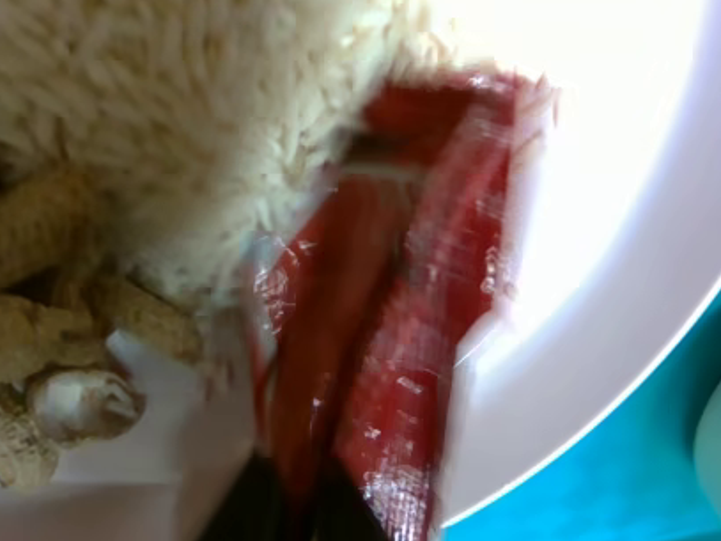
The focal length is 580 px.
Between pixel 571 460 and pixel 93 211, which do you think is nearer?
pixel 93 211

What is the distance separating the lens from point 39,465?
9.6cm

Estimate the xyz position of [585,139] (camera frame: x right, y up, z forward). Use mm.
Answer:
(37, 22, 99)

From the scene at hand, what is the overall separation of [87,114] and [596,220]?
86 mm

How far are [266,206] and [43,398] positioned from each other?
0.048 meters

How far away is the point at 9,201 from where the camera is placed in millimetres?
64

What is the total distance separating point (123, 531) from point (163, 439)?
0.077ft

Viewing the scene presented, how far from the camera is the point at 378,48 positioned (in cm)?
7.9

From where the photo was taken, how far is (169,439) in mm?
115

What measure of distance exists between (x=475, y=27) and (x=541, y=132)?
0.022 meters

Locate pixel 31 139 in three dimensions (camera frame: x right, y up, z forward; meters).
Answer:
(-0.038, 0.015, 0.062)

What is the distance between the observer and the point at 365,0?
0.074 meters

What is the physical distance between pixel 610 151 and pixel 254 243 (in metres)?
0.061

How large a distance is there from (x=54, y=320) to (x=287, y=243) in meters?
0.035

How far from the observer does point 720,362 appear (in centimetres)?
15.2

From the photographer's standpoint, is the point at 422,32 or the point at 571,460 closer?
the point at 422,32

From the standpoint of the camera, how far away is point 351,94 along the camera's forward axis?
81 mm

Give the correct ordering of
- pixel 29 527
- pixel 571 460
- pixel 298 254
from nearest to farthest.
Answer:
1. pixel 298 254
2. pixel 29 527
3. pixel 571 460

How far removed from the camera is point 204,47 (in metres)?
0.065

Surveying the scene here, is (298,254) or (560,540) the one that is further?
(560,540)

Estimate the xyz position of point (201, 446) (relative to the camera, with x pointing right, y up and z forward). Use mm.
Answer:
(-34, -37, 118)

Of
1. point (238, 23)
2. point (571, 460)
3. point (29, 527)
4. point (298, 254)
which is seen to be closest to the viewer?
point (238, 23)

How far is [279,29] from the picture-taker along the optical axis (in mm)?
71
